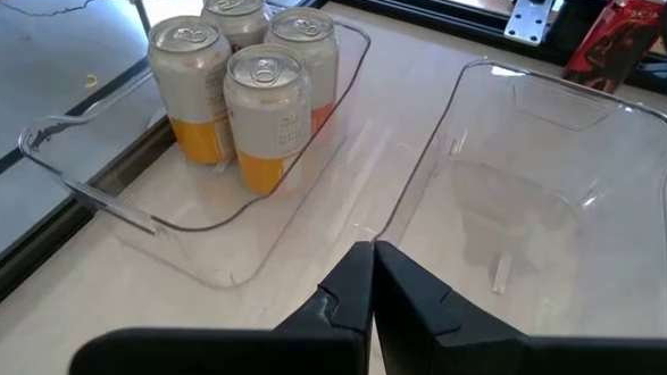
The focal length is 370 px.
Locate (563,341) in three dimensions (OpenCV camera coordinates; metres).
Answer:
(0.022, 0.014, 0.034)

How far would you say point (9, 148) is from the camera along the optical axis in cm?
151.6

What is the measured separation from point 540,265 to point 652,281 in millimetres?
96

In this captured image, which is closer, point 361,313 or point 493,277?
point 361,313

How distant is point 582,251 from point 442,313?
344 millimetres

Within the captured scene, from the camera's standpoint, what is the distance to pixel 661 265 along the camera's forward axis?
33.0 cm

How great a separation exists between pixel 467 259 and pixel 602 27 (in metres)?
0.337

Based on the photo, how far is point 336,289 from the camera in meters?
0.073

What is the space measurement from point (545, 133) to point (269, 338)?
390mm

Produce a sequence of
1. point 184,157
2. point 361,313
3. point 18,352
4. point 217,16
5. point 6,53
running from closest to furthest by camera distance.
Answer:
point 361,313, point 18,352, point 217,16, point 184,157, point 6,53

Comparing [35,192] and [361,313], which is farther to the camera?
[35,192]

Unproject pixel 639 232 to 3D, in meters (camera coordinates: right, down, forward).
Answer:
(0.292, 0.043, 0.352)

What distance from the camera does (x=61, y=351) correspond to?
255 mm

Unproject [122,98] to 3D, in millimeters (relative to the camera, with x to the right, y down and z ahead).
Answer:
(-248, -104, 426)

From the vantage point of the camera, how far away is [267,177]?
12.50 inches

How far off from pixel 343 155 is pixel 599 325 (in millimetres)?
268

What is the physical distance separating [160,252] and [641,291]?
16.15 inches

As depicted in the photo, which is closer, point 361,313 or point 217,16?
point 361,313

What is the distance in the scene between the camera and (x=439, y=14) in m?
0.581

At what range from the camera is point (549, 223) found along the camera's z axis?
0.353 metres

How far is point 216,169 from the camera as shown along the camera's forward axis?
36.3cm

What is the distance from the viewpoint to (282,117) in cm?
26.7

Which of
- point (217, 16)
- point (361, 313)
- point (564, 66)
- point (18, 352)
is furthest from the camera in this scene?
point (564, 66)
